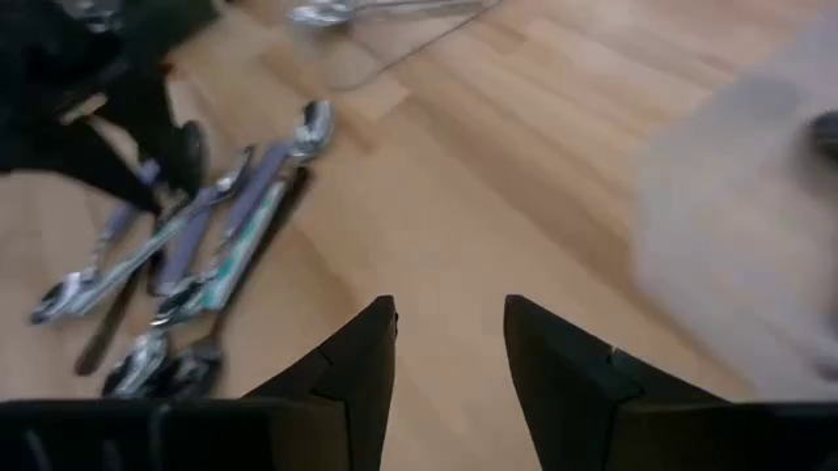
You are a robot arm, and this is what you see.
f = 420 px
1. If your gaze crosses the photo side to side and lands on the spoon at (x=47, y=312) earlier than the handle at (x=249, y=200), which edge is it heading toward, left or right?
Right
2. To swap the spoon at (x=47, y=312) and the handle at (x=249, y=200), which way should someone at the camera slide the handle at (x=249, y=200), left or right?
Left
